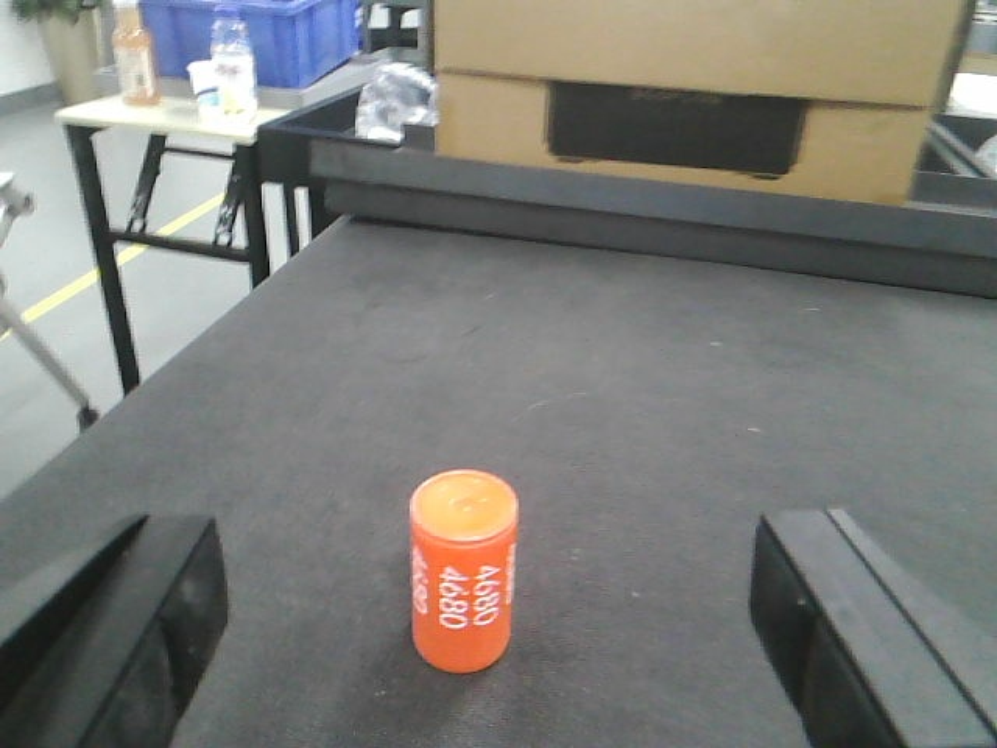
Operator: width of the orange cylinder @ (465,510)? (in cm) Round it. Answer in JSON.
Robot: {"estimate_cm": 4}
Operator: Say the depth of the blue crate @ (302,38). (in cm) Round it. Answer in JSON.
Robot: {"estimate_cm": 137}
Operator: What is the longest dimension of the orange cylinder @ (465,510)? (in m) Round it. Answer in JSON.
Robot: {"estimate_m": 0.09}
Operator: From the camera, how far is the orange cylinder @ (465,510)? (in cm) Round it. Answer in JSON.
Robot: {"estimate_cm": 33}
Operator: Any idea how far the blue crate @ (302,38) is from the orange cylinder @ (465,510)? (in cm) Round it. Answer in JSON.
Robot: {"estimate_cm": 125}
